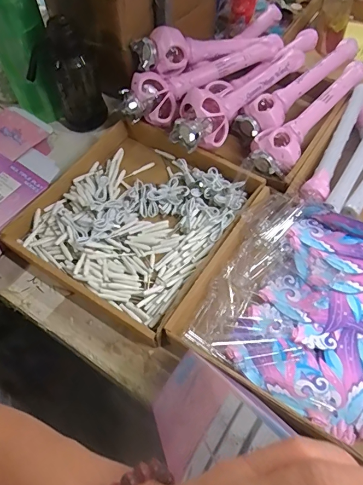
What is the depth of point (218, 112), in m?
0.761
